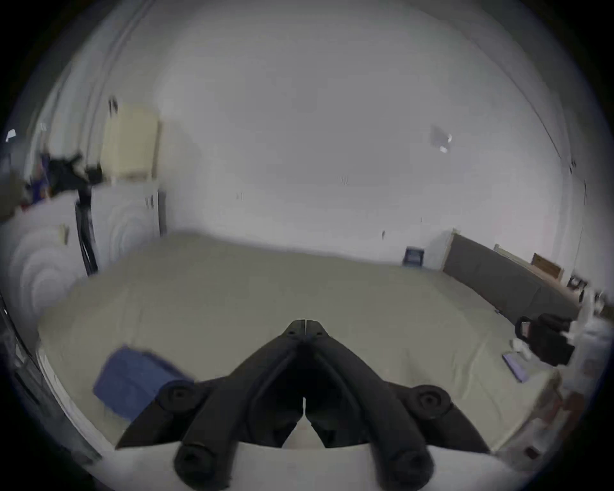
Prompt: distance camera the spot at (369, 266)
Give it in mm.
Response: The depth is 1084 mm.

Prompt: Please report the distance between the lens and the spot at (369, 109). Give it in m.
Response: Looks like 0.913 m.

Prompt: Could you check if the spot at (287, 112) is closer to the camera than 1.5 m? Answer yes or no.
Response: yes

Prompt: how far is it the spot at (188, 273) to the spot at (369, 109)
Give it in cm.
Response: It's about 135.4 cm.

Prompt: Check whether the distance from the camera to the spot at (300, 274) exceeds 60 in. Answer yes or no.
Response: no

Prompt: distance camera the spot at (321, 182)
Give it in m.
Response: I'd say 1.074 m.

